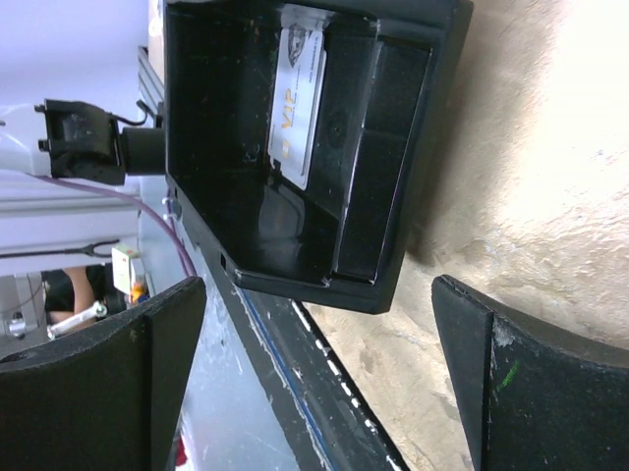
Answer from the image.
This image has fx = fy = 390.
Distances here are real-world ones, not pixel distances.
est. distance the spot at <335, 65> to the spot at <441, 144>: 88mm.
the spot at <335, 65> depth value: 215mm.
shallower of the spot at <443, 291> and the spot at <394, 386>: The spot at <443, 291>.
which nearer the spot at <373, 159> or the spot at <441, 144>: The spot at <373, 159>.
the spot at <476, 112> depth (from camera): 149mm.
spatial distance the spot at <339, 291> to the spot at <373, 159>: 53mm.
